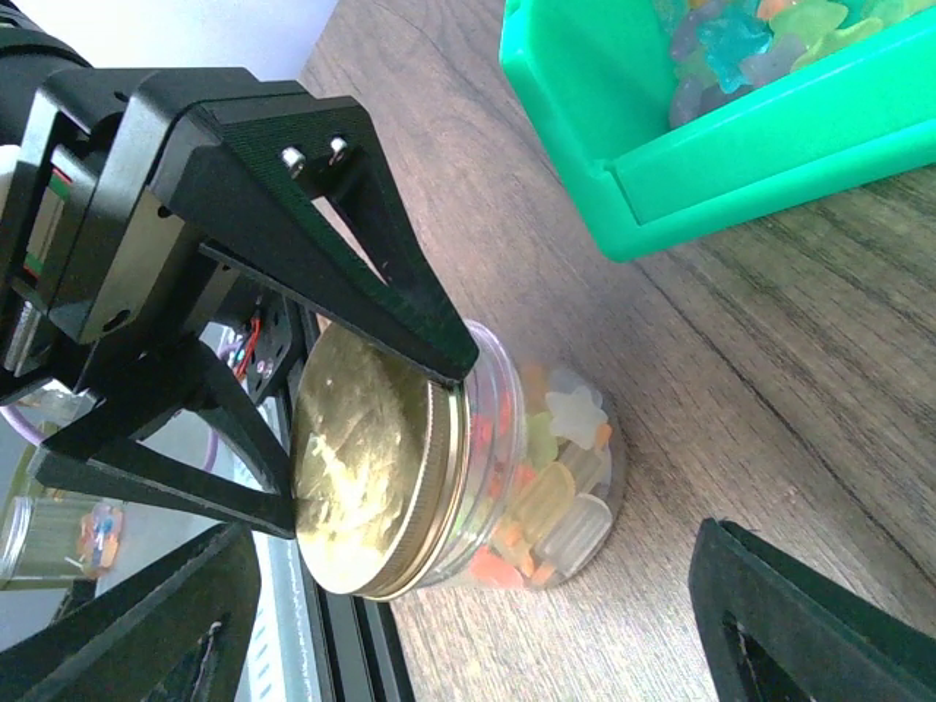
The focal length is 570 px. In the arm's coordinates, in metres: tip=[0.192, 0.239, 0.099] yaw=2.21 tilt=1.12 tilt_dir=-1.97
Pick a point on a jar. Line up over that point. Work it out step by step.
Jar: at (486, 483)
Spot straight below the gripper: (723, 583)
Gap right in the image ≈ -0.027 m
Gap up in the image ≈ 0.022 m
Image right, in the arm's axes = (cos(yaw), sin(yaw)) = (cos(2.21), sin(2.21)) = (-0.597, 0.803)
Image up, in the arm's axes = (-sin(yaw), cos(yaw)) = (-0.803, -0.597)
Move = gap right × image right + gap up × image up = -0.027 × (-0.597, 0.803) + 0.022 × (-0.803, -0.597) = (-0.002, -0.035) m
Goal = tip + move = (0.192, 0.239) + (-0.002, -0.035) = (0.190, 0.204) m
Distance to move = √((-0.002)² + (-0.035)²) = 0.035 m
Lined up already (within 0.02 m)? 0.035 ≥ 0.02, so no
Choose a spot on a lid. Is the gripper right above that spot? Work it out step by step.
Lid: at (378, 432)
Spot straight below the gripper: (723, 583)
Gap right in the image ≈ -0.052 m
Gap up in the image ≈ 0.036 m
Image right, in the arm's axes = (cos(yaw), sin(yaw)) = (cos(2.21), sin(2.21)) = (-0.597, 0.803)
Image up, in the arm's axes = (-sin(yaw), cos(yaw)) = (-0.803, -0.597)
Move = gap right × image right + gap up × image up = -0.052 × (-0.597, 0.803) + 0.036 × (-0.803, -0.597) = (0.002, -0.063) m
Goal = tip + move = (0.192, 0.239) + (0.002, -0.063) = (0.194, 0.176) m
Distance to move = √(0.002² + (-0.063)²) = 0.063 m
Lined up (within 0.02 m)? 0.063 ≥ 0.02, so no
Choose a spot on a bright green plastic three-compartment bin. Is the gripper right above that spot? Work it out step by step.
Bright green plastic three-compartment bin: at (843, 123)
Spot straight below the gripper: (723, 583)
Gap right in the image ≈ 0.062 m
Gap up in the image ≈ 0.088 m
Image right, in the arm's axes = (cos(yaw), sin(yaw)) = (cos(2.21), sin(2.21)) = (-0.597, 0.803)
Image up, in the arm's axes = (-sin(yaw), cos(yaw)) = (-0.803, -0.597)
Move = gap right × image right + gap up × image up = 0.062 × (-0.597, 0.803) + 0.088 × (-0.803, -0.597) = (-0.108, -0.003) m
Goal = tip + move = (0.192, 0.239) + (-0.108, -0.003) = (0.084, 0.236) m
Distance to move = √((-0.108)² + (-0.003)²) = 0.108 m
Lined up (within 0.02 m)? 0.108 ≥ 0.02, so no
